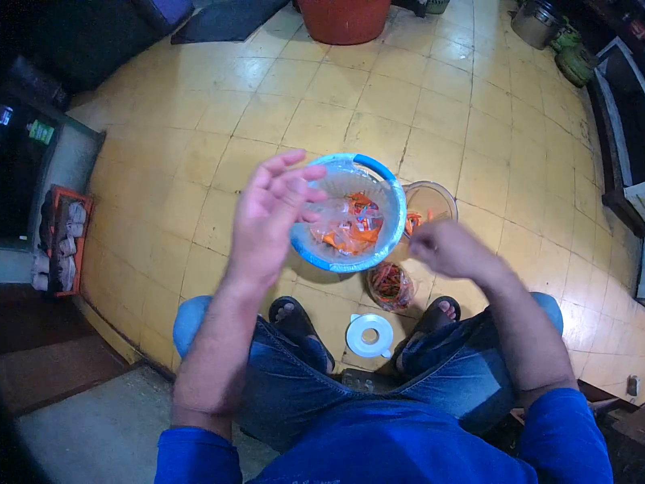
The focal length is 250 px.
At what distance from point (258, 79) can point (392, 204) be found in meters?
0.766

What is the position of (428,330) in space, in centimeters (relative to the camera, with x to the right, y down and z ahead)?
(27.8, 23.9, 59.2)

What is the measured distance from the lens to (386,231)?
0.484 meters

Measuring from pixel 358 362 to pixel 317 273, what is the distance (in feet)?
0.987

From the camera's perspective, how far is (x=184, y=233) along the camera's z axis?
30.91 inches

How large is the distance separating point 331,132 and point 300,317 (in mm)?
578

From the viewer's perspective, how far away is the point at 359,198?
2.139 feet

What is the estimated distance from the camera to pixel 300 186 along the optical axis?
22.1 cm

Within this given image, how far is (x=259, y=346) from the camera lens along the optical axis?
0.365 m

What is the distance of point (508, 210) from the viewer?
2.148 feet

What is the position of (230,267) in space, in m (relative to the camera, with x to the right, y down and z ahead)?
(-0.094, 0.026, 0.242)

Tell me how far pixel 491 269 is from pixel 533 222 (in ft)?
2.198

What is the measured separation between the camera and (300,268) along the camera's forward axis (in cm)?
72.5

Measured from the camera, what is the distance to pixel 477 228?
2.174ft

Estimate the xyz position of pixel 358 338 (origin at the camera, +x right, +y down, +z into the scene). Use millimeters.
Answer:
(99, 276, 671)

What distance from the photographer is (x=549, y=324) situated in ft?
0.712

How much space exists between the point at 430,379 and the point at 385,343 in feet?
0.914
